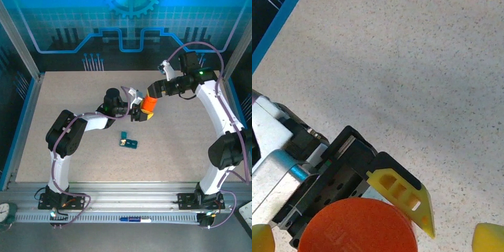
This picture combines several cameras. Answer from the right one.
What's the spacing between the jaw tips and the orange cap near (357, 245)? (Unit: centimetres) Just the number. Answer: 0.8
